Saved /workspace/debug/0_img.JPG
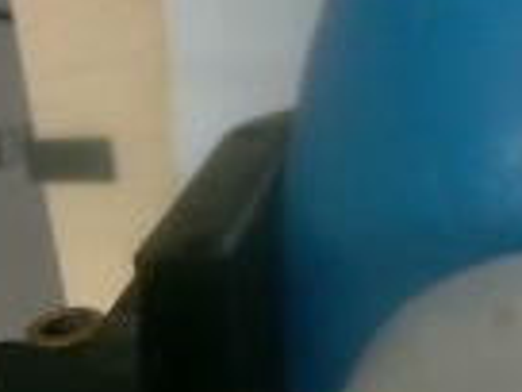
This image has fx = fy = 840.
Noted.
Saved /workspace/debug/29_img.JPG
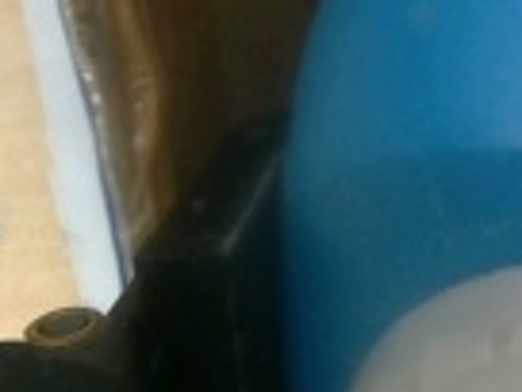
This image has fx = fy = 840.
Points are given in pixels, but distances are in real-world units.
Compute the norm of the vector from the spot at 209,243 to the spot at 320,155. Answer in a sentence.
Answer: The Euclidean distance from the spot at 209,243 to the spot at 320,155 measures 1.3 cm.
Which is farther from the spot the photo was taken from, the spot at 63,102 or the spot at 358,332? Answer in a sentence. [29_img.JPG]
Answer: Between the spot at 63,102 and the spot at 358,332, the more distant from the lens is the spot at 63,102.
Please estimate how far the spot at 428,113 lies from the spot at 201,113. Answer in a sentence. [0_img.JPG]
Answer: Going straight from the spot at 428,113 to the spot at 201,113 covers 31.9 cm.
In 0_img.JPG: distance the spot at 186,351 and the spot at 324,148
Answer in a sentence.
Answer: The distance from the spot at 186,351 to the spot at 324,148 is 2.2 cm.
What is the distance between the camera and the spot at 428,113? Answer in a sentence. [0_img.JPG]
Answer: The spot at 428,113 appears at a camera distance of 7.3 cm.
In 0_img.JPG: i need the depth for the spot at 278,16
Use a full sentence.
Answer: The distance between the camera and the spot at 278,16 comes out to 35.6 cm.
